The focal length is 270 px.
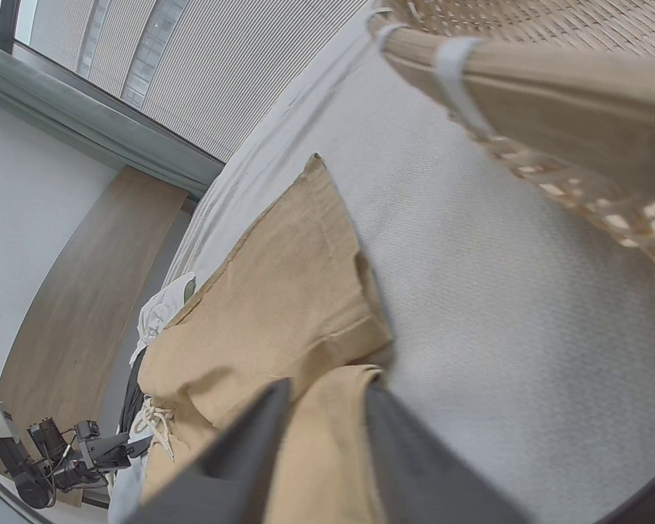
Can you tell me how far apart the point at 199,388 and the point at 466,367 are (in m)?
0.170

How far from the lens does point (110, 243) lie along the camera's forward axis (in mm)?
980

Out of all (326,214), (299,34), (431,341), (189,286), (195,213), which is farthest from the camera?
(195,213)

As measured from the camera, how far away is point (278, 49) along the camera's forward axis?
87.2cm

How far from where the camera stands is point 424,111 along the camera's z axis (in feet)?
0.528

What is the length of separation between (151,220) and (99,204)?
0.274m

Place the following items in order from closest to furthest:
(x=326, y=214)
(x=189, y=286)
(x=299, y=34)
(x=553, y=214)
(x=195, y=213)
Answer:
(x=553, y=214)
(x=326, y=214)
(x=189, y=286)
(x=299, y=34)
(x=195, y=213)

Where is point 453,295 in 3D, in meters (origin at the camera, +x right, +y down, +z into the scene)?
(0.049, 0.013, 0.098)

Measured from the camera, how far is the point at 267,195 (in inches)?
14.17

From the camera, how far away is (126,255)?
1.012m

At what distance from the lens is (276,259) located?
0.765 ft

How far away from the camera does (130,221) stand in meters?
1.083

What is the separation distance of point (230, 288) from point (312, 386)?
216 millimetres

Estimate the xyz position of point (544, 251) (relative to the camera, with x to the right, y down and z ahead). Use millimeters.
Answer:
(73, -2, 75)

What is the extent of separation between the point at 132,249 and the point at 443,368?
1.328 meters

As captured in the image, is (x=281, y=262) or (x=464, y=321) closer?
(x=464, y=321)

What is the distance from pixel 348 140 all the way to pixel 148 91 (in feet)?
4.305

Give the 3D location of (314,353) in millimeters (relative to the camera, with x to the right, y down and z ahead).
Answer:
(-5, 38, 107)

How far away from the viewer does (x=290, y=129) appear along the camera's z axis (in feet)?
1.432

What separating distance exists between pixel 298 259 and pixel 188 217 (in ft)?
4.657

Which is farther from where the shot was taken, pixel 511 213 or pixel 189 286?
pixel 189 286

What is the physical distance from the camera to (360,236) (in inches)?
6.37

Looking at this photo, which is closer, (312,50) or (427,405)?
(427,405)
